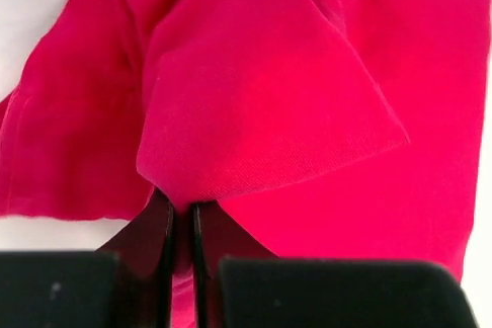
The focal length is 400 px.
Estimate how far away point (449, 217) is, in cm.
22.8
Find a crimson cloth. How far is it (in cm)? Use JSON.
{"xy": [337, 152], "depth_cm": 14.0}
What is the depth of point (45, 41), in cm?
19.8
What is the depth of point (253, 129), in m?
0.126
